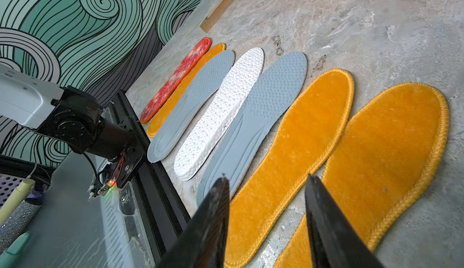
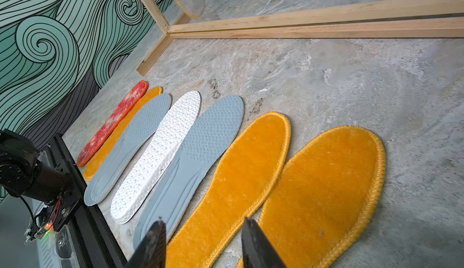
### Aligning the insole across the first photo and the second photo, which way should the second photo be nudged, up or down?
up

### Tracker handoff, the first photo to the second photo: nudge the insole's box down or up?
down

